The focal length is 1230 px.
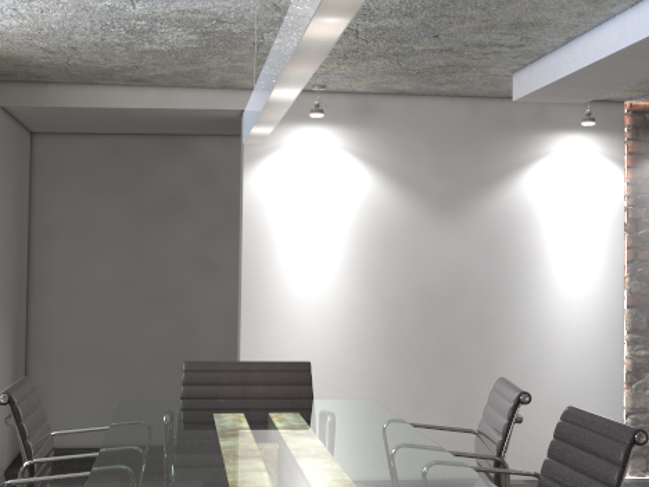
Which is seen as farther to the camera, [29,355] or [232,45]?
[29,355]

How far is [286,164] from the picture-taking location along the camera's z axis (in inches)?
266

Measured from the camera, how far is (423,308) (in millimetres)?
6839

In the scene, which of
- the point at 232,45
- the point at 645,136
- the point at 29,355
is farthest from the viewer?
the point at 29,355

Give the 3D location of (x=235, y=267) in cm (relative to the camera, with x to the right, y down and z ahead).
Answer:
(-58, 15, 809)

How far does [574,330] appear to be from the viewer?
6.94 m

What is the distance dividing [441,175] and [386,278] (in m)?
0.65

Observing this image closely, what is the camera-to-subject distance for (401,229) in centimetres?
683

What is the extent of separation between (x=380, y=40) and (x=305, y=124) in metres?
1.62

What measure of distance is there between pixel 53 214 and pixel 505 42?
3.79 metres

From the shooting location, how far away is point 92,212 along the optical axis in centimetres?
798

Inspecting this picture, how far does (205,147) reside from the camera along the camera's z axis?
8072 mm

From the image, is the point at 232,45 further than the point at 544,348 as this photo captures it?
No

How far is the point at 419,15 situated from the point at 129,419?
74.7 inches

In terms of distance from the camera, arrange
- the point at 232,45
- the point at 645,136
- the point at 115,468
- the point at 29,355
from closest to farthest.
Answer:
the point at 115,468 → the point at 232,45 → the point at 645,136 → the point at 29,355

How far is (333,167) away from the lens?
6.79 metres

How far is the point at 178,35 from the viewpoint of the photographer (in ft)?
17.0

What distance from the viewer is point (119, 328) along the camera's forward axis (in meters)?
7.99

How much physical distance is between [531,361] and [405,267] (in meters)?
0.90

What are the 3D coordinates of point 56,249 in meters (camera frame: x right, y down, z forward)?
(-1.72, 0.03, 7.95)

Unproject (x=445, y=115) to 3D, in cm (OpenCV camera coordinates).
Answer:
(68, -72, 687)

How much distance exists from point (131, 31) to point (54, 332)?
3312 millimetres

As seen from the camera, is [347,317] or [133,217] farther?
[133,217]
